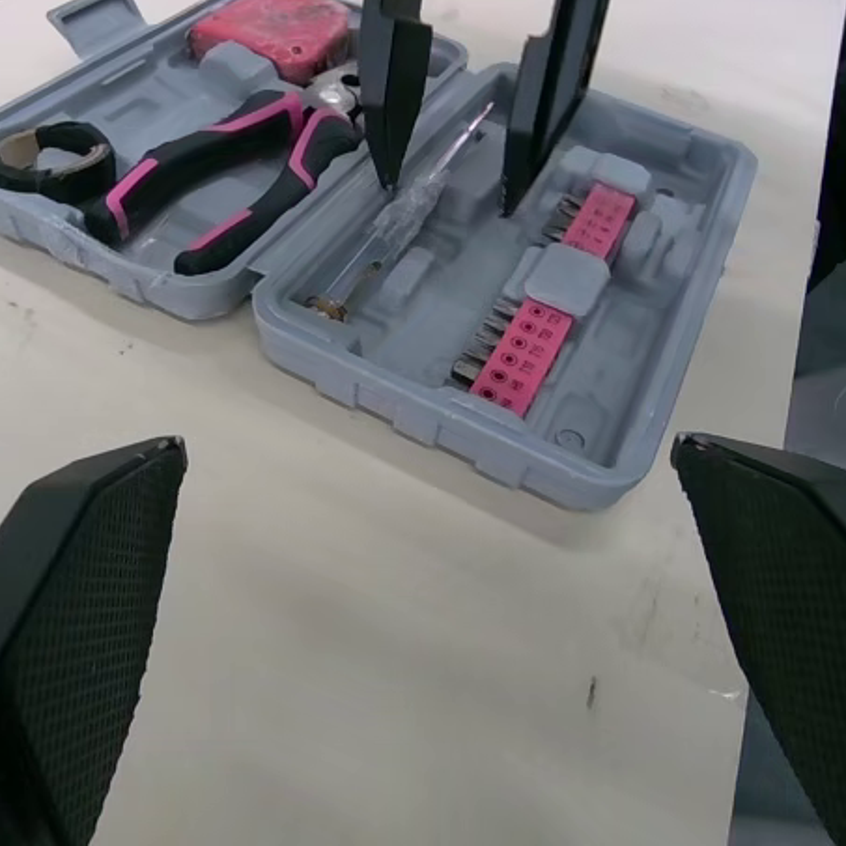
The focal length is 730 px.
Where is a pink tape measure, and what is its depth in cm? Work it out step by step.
Pixel: (269, 28)
Edges: (210, 13), (346, 48)
Apparent size = √((346 − 210)² + (48 − 13)²) = 140 px
True size ≈ 6.2 cm
Distance from the camera = focal length × true size / apparent size = 730 × 6.2 / 140 = 32.3 cm
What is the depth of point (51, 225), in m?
0.222
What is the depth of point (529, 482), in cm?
18.9
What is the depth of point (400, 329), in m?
0.222
